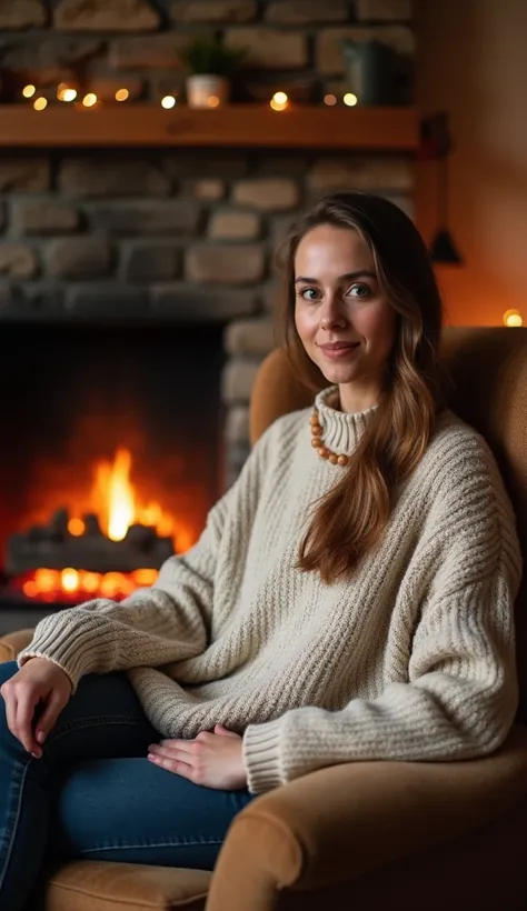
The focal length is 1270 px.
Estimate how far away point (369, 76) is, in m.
3.02
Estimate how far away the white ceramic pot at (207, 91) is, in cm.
302.1
